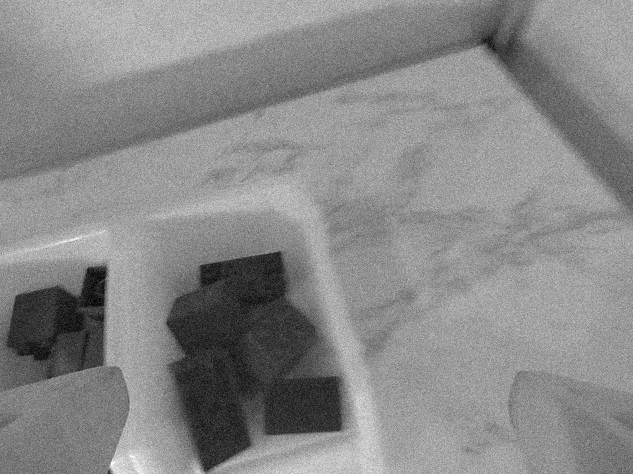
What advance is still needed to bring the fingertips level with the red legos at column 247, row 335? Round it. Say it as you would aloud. Twelve centimetres
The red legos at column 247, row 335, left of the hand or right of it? Left
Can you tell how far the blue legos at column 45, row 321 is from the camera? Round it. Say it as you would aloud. Twenty-six centimetres
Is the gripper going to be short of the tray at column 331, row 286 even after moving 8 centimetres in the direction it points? Yes
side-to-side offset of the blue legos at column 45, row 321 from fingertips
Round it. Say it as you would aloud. Nineteen centimetres to the left
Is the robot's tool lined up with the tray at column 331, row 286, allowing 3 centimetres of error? No
